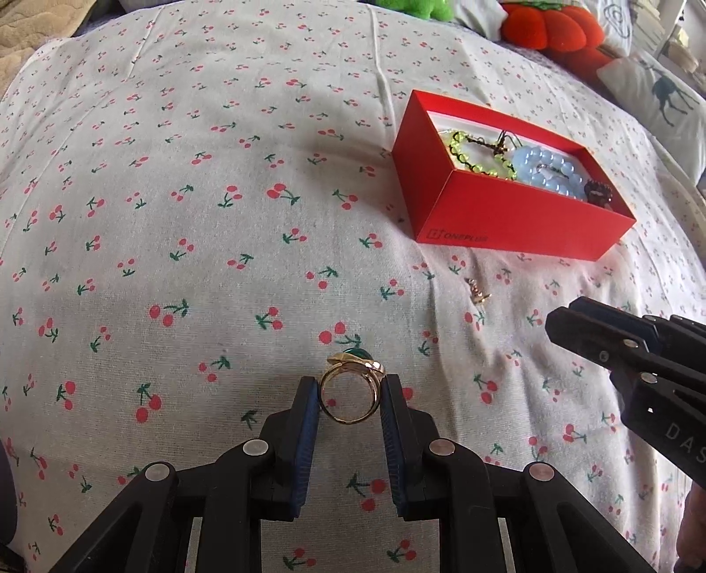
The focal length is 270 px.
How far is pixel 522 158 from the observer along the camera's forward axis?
0.660ft

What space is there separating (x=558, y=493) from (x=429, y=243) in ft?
0.524

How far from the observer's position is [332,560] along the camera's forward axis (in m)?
0.096

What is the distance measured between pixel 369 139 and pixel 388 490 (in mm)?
226

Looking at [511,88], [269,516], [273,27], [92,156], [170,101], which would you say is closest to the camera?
[269,516]

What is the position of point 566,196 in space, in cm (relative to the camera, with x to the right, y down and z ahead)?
(12.9, -6.1, 16.1)

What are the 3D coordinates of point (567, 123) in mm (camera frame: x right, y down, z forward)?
(326, -266, 368)

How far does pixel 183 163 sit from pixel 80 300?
4.21 inches

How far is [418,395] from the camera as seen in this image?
5.59 inches

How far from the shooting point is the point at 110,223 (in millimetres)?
148

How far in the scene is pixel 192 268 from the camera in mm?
147

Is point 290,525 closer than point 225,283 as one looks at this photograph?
Yes

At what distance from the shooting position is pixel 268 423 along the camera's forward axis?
9.4 centimetres

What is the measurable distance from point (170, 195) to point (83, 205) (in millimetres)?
69

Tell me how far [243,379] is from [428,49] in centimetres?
43.6

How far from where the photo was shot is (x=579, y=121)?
37.5 cm

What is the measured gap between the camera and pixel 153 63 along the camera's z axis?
0.842ft

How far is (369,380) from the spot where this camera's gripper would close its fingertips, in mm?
9

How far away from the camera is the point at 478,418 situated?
0.461 ft

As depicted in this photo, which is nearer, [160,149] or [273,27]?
[160,149]

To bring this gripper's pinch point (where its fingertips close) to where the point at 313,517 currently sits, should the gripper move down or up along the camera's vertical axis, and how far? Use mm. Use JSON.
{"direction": "down", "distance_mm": 51}

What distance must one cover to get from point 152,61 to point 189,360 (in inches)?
14.81

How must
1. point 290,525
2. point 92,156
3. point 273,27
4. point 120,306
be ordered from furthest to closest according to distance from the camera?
point 273,27, point 92,156, point 120,306, point 290,525

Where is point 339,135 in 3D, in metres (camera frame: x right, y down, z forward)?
(-0.011, -0.118, 0.219)

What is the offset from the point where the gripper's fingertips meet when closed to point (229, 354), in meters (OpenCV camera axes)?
(-0.054, -0.010, 0.003)

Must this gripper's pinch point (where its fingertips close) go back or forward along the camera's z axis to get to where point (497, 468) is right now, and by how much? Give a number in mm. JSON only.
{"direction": "back", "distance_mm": 59}

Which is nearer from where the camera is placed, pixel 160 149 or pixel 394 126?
pixel 160 149
